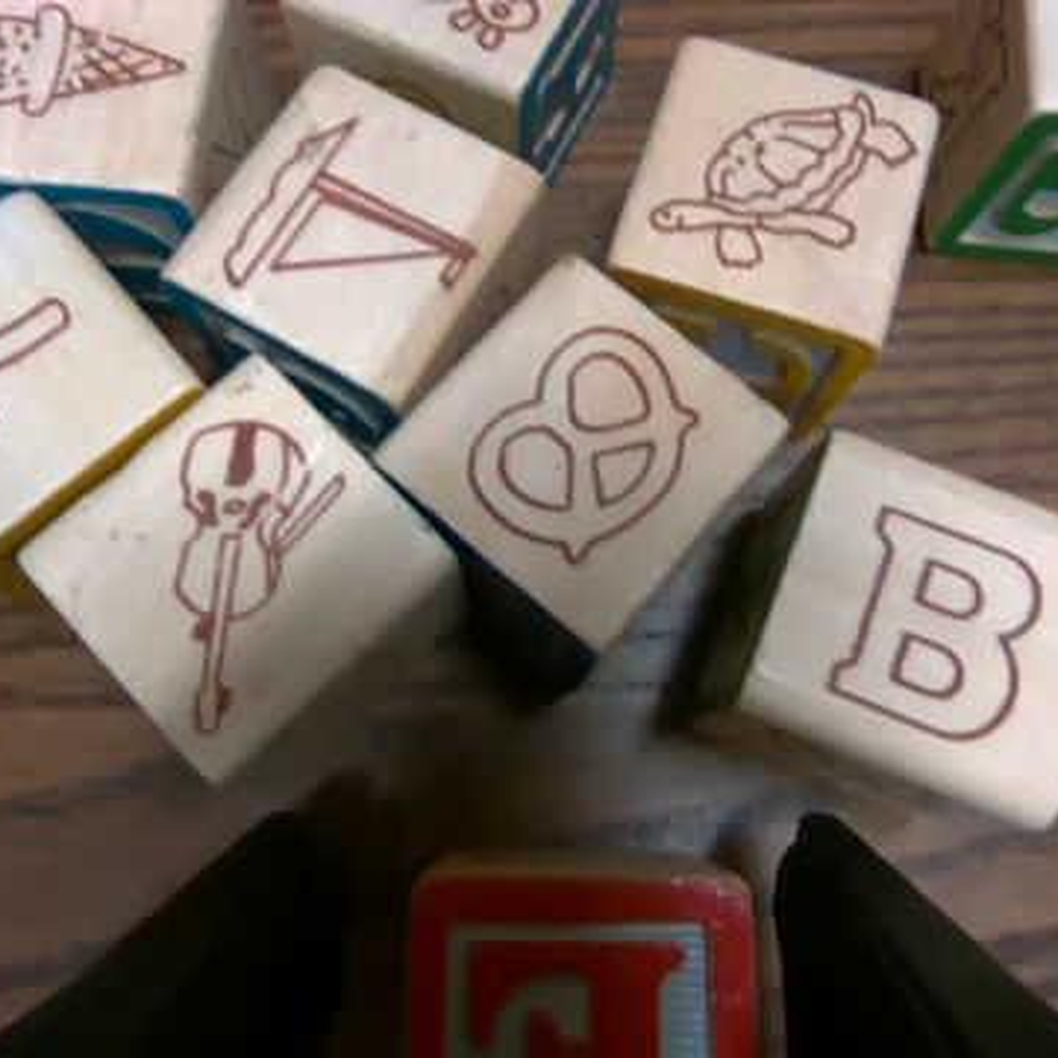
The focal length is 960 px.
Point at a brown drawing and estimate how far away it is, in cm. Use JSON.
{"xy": [577, 454], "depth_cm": 9.2}
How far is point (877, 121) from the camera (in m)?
0.102
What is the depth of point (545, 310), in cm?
9.6
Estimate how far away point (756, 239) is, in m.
0.098
